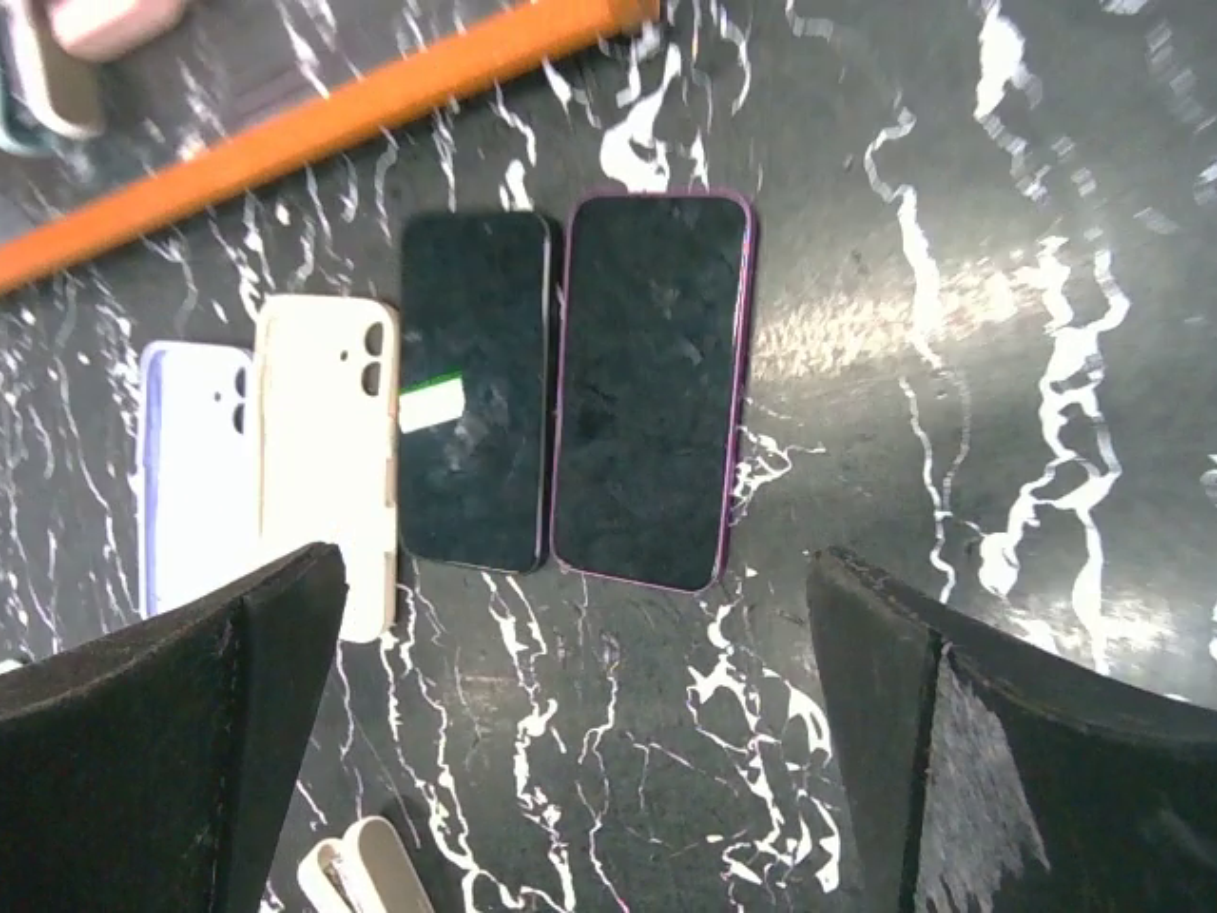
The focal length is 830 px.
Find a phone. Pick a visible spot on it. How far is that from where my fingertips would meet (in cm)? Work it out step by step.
Where the fingertips would meet: pixel (572, 562), depth ≈ 14.9 cm
Phone: pixel (662, 248), depth ≈ 30.6 cm
Forward = object depth - fingertip depth = 30.6 - 14.9 = 15.7 cm
Right of the fingertips ≈ 2.5 cm
Down from the fingertips ≈ -9.8 cm
Distance = √(forward² + right² + down²) = √(15.7² + 2.5² + (-9.8)²) = 18.7 cm
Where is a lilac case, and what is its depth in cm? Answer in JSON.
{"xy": [723, 194], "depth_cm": 29.6}
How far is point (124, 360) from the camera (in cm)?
42.4
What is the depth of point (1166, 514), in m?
0.257
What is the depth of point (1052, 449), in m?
0.267
